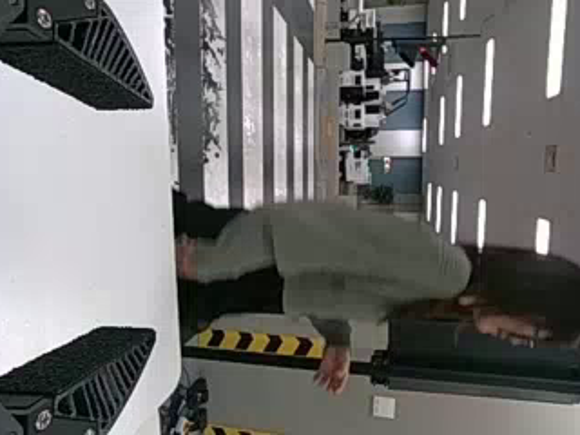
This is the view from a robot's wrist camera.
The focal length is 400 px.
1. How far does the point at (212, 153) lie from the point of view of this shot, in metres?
2.694 m
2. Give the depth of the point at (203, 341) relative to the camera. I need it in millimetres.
2516 mm
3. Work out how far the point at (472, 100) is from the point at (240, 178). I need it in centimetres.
562.9 cm
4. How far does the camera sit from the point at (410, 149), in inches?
456.2 in
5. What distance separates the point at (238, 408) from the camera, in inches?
98.6 in
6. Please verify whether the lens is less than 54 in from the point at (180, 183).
no
